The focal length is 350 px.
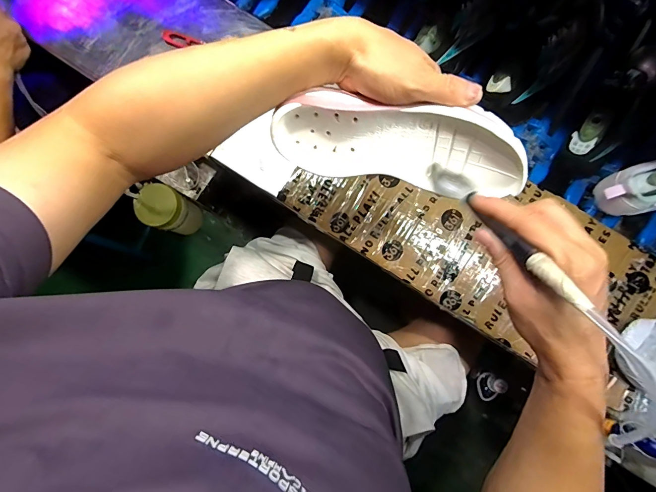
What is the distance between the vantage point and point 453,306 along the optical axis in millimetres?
535

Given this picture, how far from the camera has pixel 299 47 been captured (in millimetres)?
278

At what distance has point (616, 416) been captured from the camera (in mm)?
521

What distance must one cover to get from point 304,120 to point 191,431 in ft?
0.894

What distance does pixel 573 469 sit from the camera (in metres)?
0.263

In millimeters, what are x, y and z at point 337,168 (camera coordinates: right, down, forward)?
(10, -80, 363)

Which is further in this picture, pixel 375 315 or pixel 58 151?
pixel 375 315

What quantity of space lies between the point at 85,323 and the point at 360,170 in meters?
0.262

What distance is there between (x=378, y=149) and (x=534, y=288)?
183mm

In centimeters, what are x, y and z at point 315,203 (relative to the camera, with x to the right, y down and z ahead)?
(-1.9, -6.7, 54.5)

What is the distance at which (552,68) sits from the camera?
0.561m

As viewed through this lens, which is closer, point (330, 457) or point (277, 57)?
point (330, 457)

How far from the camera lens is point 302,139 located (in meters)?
0.352

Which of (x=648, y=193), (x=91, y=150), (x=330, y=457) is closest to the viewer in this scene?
(x=330, y=457)

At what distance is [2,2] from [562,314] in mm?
883

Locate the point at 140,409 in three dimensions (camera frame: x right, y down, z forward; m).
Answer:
(-0.106, 0.092, 0.196)

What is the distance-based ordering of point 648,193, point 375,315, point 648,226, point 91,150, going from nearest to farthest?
point 91,150
point 648,193
point 648,226
point 375,315

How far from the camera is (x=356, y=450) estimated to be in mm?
267

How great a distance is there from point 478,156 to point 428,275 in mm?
247

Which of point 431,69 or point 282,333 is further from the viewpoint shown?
point 282,333

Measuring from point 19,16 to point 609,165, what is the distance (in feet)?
3.300

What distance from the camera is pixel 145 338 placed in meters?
0.238

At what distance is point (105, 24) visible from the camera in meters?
0.570
